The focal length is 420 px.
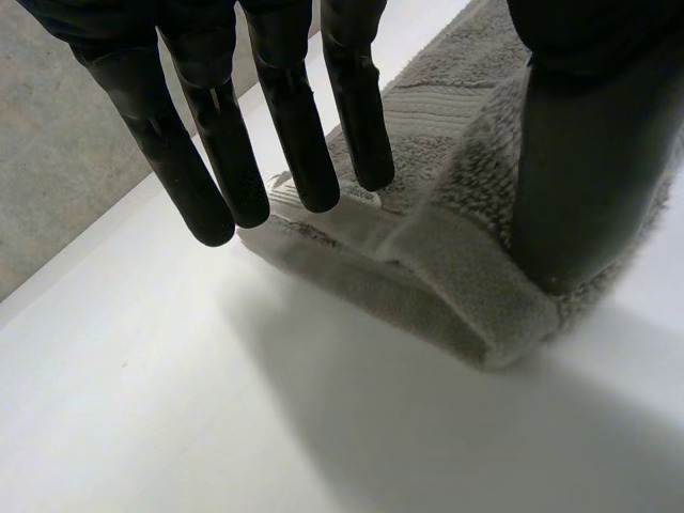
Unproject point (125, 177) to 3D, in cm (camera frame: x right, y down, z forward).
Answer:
(-31.5, -11.9, 60.5)

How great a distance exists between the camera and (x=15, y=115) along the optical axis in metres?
0.523

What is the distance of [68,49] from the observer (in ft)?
1.740

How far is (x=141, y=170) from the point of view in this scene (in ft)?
2.006

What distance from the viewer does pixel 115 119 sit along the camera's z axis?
578 mm

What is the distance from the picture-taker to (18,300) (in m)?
0.516

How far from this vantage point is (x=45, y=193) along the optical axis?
56.2 cm

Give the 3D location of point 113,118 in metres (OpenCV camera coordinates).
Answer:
(-0.317, -0.197, 0.576)

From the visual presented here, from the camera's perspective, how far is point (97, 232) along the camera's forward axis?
0.541 m

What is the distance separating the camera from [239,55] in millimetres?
634

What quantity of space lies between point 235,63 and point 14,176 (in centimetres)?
33.9

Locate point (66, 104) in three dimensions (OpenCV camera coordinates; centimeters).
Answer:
(-36.3, -20.5, 54.6)

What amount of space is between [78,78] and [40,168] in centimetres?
12.9

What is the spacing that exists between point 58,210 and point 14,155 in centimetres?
8.2

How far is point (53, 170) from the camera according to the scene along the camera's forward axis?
1.833 feet
